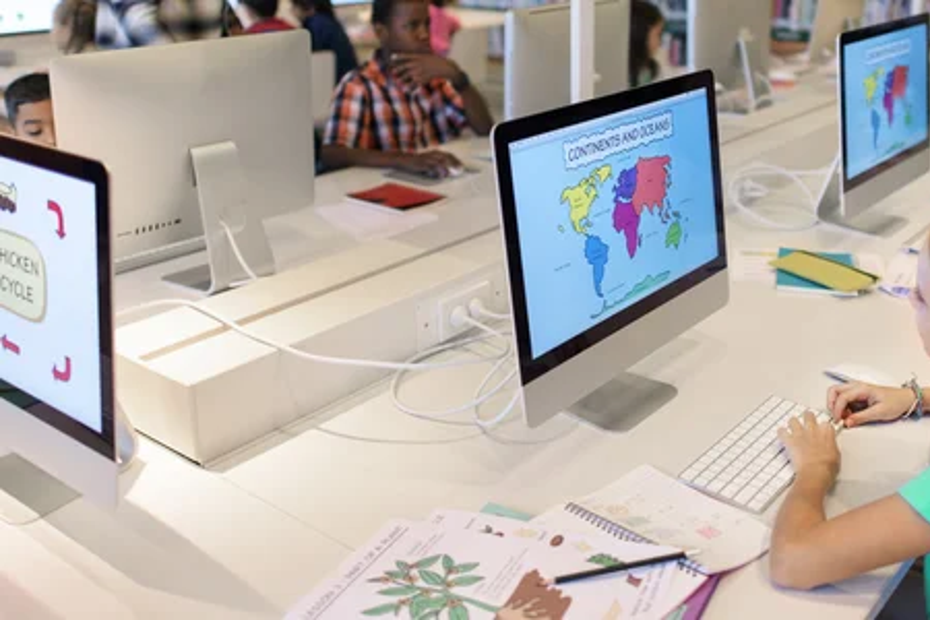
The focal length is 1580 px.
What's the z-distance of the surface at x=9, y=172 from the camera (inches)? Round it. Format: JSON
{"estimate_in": 65}
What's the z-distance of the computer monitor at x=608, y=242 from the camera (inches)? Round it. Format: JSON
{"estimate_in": 77}
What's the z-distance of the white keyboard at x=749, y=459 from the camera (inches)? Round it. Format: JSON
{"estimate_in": 77}
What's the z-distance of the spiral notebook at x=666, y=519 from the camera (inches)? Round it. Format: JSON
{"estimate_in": 71}
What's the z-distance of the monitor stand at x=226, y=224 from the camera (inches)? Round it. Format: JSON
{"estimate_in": 94}
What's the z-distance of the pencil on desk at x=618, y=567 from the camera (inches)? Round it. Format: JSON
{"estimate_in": 67}
